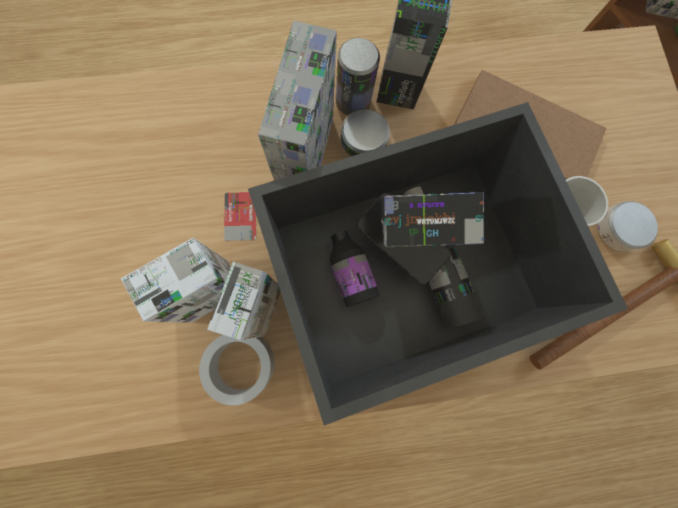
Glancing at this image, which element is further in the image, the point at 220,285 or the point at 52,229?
the point at 52,229

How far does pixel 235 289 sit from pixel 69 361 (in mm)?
362

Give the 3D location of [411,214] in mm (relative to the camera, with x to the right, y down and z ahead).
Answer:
(92, -50, 467)

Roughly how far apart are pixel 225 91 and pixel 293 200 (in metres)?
0.310

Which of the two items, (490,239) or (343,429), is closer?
(490,239)

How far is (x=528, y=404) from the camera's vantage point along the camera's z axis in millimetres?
1329

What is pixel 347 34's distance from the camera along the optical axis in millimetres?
1592

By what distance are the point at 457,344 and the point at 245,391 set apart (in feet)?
1.064

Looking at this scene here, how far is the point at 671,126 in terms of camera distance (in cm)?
70.2

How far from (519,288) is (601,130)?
33.0cm

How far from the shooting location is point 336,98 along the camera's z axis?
666mm

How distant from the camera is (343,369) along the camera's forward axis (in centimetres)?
59.1

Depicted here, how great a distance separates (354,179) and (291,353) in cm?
29.3

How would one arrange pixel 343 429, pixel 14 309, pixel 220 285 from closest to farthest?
pixel 220 285 < pixel 14 309 < pixel 343 429

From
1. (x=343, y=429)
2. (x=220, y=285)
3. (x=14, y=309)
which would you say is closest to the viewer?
(x=220, y=285)

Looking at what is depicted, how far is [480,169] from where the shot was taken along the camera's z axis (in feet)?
2.137

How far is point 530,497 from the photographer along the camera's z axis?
4.169 ft

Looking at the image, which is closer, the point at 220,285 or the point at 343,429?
the point at 220,285

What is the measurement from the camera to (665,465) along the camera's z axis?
1308 mm

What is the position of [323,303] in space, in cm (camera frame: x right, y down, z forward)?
(-2.6, 8.2, 61.0)

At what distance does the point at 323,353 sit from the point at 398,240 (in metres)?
0.239

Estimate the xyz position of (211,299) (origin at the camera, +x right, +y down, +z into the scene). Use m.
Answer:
(-0.183, 0.065, 0.527)

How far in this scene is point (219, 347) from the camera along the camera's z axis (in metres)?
0.548
